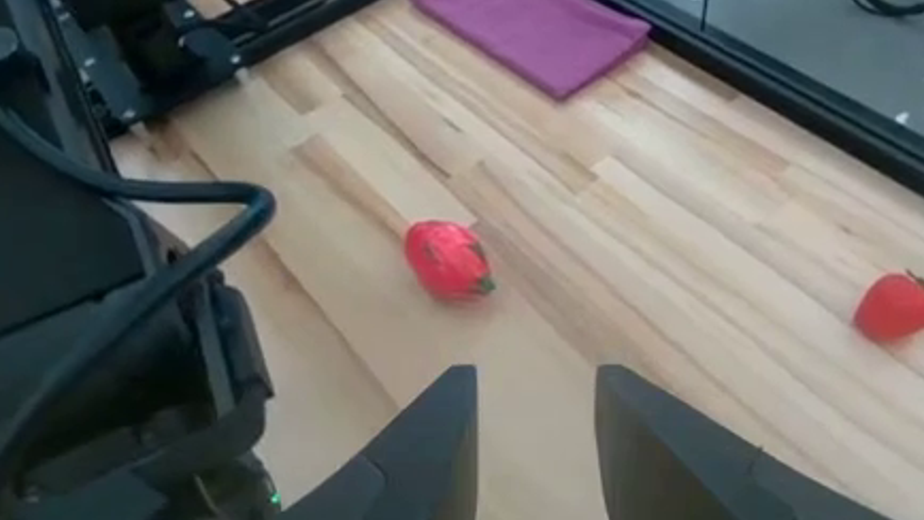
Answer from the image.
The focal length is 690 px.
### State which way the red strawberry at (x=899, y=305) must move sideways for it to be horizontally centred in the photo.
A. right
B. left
B. left

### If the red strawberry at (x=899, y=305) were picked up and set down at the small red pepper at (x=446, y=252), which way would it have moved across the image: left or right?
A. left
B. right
A. left

